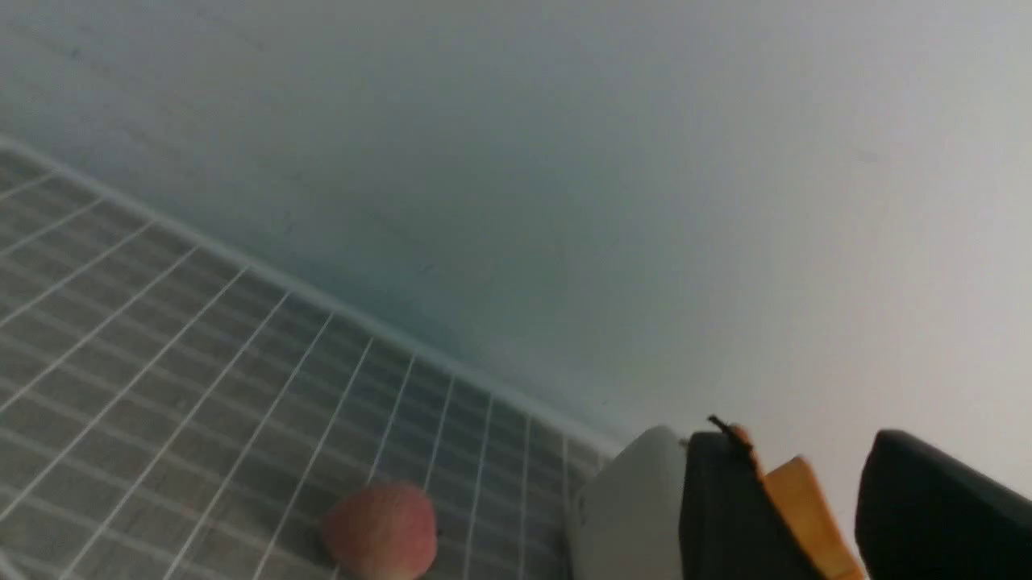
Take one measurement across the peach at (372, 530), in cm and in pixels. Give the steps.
Actual size ≈ 7.6 cm
Edges: (322, 530), (436, 530)
Apparent size = 436 - 322 = 114 px
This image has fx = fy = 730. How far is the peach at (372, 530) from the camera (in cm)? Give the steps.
Depth = focal length × actual size / apparent size = 730 × 7.6 / 114 = 48.7 cm
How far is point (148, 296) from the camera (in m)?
0.649
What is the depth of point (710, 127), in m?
0.624
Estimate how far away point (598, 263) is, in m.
0.698
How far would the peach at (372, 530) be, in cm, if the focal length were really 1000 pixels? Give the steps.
Depth = focal length × actual size / apparent size = 1000 × 7.6 / 114 = 66.7 cm
